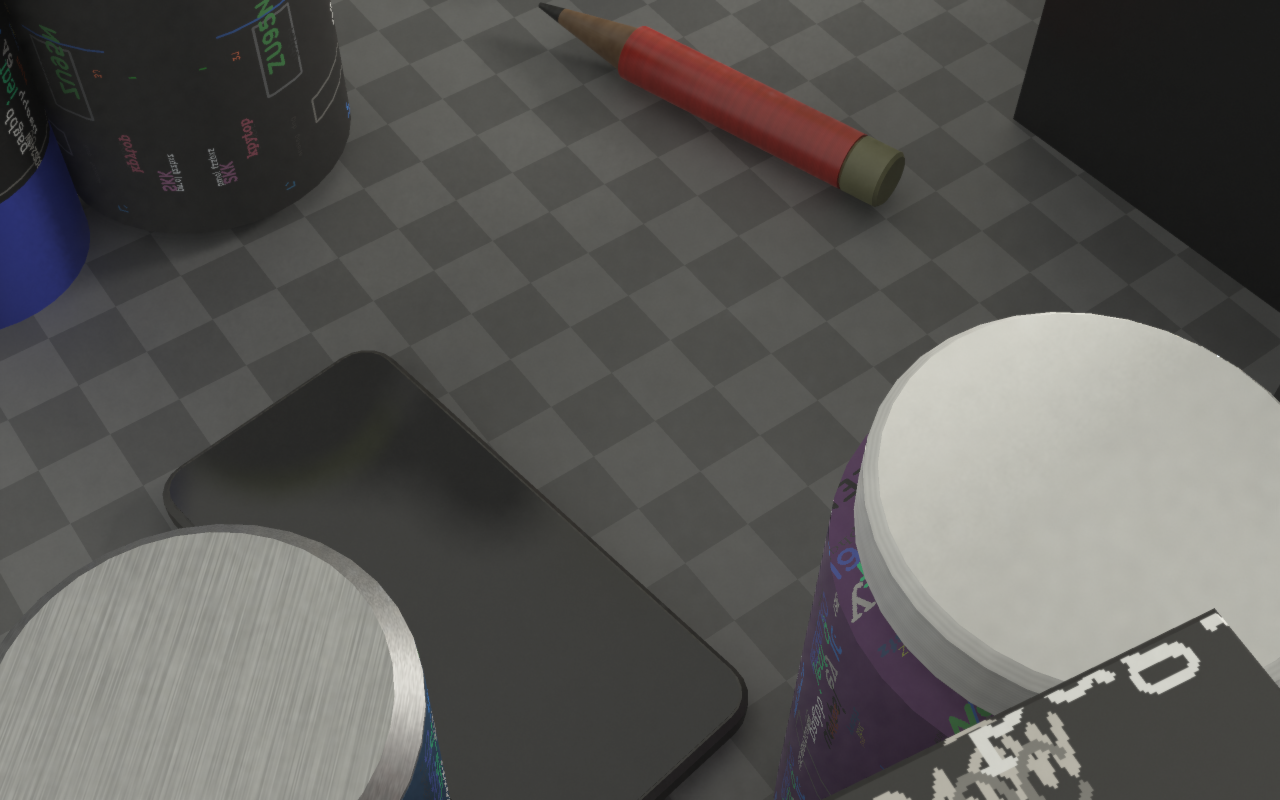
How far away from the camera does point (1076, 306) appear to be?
430 millimetres

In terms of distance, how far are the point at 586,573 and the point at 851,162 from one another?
0.149 metres

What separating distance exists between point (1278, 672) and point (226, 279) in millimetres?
303

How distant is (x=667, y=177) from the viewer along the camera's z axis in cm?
45.8

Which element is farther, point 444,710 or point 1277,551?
point 444,710

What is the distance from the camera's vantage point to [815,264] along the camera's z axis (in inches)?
17.25

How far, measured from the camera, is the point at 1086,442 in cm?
23.9

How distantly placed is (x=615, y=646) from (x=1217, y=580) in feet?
0.530

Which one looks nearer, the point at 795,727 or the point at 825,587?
the point at 825,587

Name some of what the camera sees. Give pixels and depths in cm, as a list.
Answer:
- jar (1030, 533): 22.9 cm

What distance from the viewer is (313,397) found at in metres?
0.397

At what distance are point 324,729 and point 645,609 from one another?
149 mm

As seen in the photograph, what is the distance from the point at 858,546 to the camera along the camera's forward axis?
0.790ft

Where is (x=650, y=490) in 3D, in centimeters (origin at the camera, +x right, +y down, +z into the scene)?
(0.3, 2.3, 39.2)

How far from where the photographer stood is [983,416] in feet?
0.792

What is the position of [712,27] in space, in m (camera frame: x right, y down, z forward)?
(0.023, -0.118, 0.498)

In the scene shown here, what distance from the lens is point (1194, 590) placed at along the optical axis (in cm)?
22.3

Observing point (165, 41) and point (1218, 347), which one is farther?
point (1218, 347)
